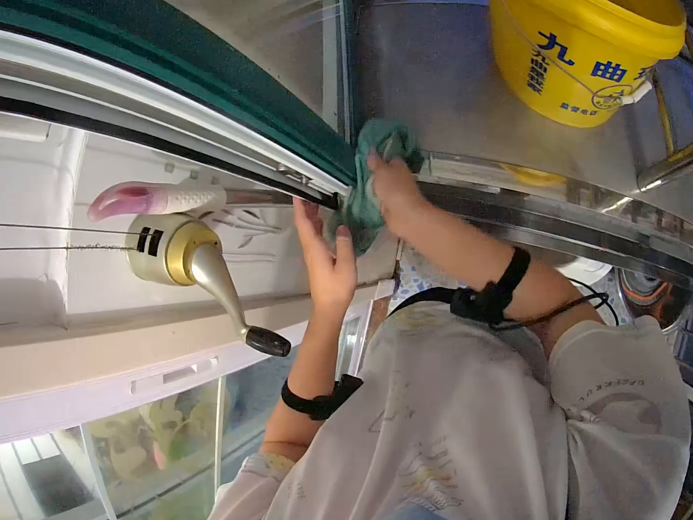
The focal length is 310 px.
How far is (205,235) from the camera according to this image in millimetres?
268

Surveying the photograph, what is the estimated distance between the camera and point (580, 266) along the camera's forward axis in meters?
0.805

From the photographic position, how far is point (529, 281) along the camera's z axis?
285mm

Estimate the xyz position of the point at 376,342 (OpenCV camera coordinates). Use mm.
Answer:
(50, 134, 491)

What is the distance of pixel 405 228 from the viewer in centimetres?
33.8

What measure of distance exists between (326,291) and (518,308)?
21.7 centimetres

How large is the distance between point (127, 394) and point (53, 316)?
20.2 cm

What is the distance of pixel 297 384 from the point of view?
0.355 metres

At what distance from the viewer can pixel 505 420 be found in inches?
7.17

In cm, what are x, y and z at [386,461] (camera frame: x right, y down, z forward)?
(3.9, 16.8, 21.8)

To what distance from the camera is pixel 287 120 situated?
23.3 cm

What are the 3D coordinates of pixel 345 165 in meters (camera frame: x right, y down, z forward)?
(0.000, -0.113, 0.360)

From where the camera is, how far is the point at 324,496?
0.200m

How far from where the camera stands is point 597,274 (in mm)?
828
